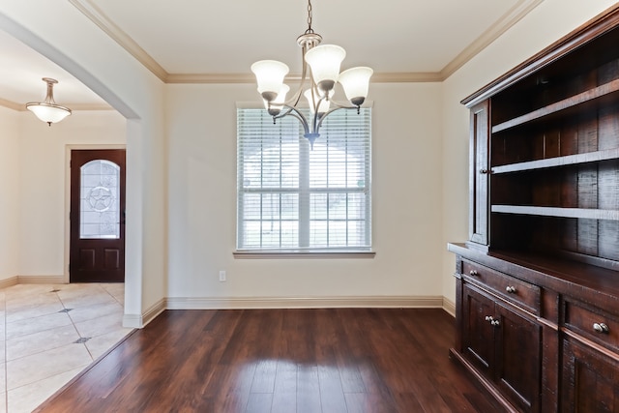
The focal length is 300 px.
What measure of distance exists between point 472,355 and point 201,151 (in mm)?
3333

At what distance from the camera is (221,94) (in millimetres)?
3592

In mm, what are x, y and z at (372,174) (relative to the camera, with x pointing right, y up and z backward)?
(762, 384, -3605)

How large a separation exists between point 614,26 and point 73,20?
322cm

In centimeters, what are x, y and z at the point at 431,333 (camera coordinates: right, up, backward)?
(120, -124, -294)

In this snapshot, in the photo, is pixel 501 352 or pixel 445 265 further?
pixel 445 265

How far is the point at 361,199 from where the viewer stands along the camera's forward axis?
3.66m

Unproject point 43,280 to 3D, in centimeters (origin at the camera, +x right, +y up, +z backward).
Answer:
(-414, -114, -466)

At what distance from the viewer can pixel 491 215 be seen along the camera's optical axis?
81.7 inches

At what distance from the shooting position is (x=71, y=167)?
4.72 meters

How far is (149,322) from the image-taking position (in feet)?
10.5

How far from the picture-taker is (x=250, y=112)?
3.62 m

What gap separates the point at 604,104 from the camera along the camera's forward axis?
162 centimetres

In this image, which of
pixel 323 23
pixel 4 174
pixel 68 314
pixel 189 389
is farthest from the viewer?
pixel 4 174

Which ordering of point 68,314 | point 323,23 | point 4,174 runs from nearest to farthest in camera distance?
1. point 323,23
2. point 68,314
3. point 4,174

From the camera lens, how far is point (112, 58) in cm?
265

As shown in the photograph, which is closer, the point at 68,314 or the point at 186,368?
the point at 186,368

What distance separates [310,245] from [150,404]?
2.16 metres

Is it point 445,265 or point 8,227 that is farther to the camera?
point 8,227

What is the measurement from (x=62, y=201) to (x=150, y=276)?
8.81ft

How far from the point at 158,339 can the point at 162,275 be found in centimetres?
92

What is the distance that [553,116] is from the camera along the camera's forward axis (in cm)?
178

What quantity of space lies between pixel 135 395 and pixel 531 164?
2.92 m
